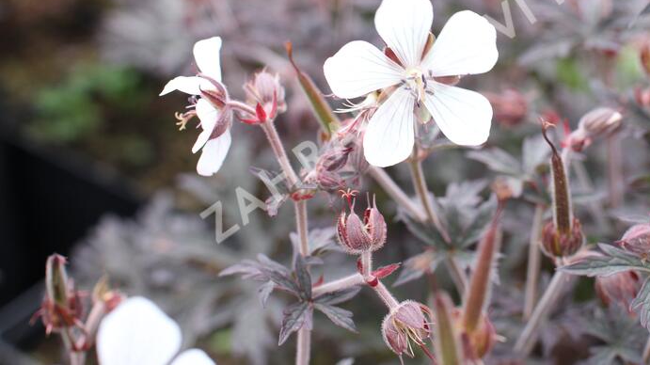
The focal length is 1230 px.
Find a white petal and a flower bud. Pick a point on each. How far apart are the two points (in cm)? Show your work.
White petal: at (360, 71), depth: about 26.5 cm
Flower bud: at (406, 327), depth: about 25.7 cm
Offset in the image plane: about 5.5 cm
Depth offset = 26.5 - 25.7 = 0.8 cm
Straight-line distance = sqrt(offset in the image plane^2 + depth offset^2) = sqrt(5.5^2 + 0.8^2) = 5.6 cm
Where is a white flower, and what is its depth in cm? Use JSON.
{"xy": [416, 75], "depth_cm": 27.1}
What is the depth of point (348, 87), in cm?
26.3
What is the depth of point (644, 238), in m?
0.257
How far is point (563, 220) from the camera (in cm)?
27.6
